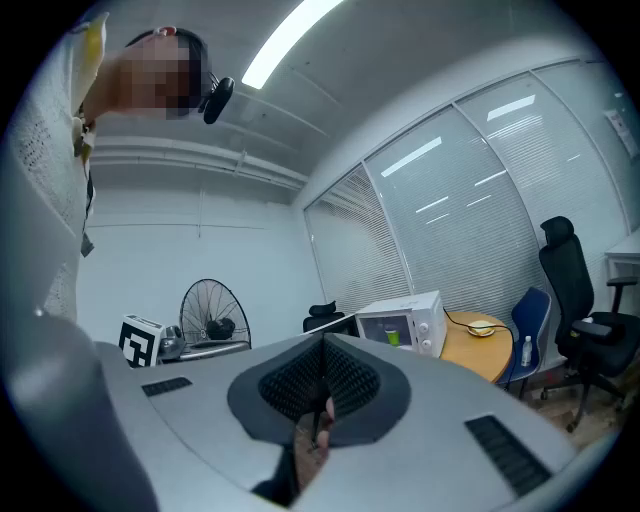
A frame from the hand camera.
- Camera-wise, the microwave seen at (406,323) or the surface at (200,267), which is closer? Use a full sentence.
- Between the microwave seen at (406,323) and the surface at (200,267), the one more in the foreground is the microwave seen at (406,323).
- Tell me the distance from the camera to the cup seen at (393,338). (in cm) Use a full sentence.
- From the viewpoint of this photo, the cup seen at (393,338) is 71.7 centimetres away.
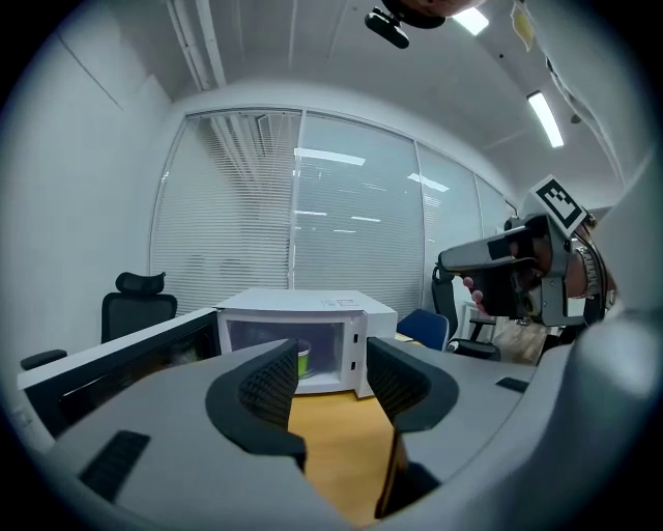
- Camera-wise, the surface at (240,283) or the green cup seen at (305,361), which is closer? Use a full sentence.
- Between the surface at (240,283) and the green cup seen at (305,361), the one more in the foreground is the green cup seen at (305,361).
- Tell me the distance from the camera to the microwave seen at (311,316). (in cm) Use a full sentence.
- From the viewpoint of this photo, the microwave seen at (311,316) is 35.9 centimetres away.
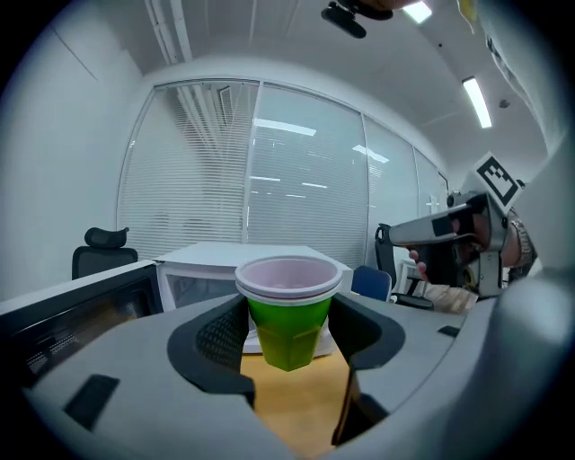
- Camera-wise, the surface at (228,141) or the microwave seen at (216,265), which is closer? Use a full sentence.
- Between the surface at (228,141) and the microwave seen at (216,265), the one more in the foreground is the microwave seen at (216,265).
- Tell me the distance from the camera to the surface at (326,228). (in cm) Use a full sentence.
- From the viewpoint of this photo, the surface at (326,228) is 113.2 centimetres away.
